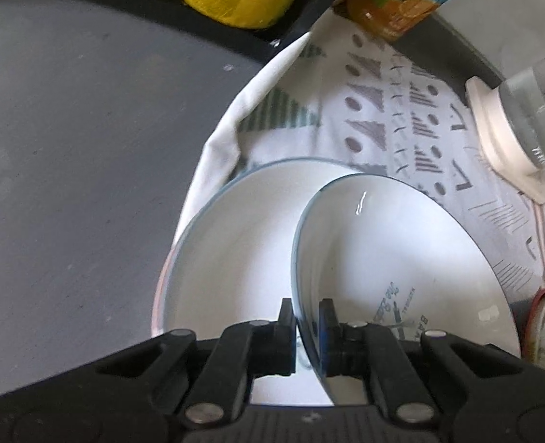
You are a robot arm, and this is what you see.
In terms of distance from the camera, does the point at (391,51) exceed the point at (334,207)?

yep

Of the point at (452,160) and the point at (235,157), which sits deeper in the scene?

the point at (452,160)

In three-dimensional space, how far apart are the point at (542,257) and the point at (391,51)? (Unit: m)

0.40 m

